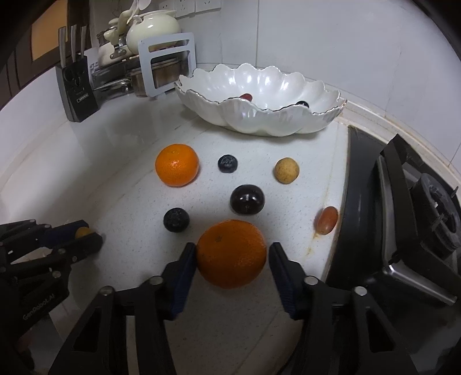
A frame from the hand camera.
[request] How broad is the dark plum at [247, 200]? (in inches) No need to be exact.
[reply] About 1 inch, judging by the image.
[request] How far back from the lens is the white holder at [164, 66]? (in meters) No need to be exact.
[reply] Maybe 0.34 meters.
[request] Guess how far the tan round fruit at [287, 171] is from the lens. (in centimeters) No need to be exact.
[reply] The tan round fruit at [287, 171] sits about 17 centimeters away.
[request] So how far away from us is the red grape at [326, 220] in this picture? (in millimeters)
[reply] Depth: 139 millimeters.
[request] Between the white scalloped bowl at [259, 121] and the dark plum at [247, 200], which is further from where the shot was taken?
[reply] I'd go with the white scalloped bowl.
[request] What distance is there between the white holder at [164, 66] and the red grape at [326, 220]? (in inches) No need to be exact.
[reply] roughly 19 inches
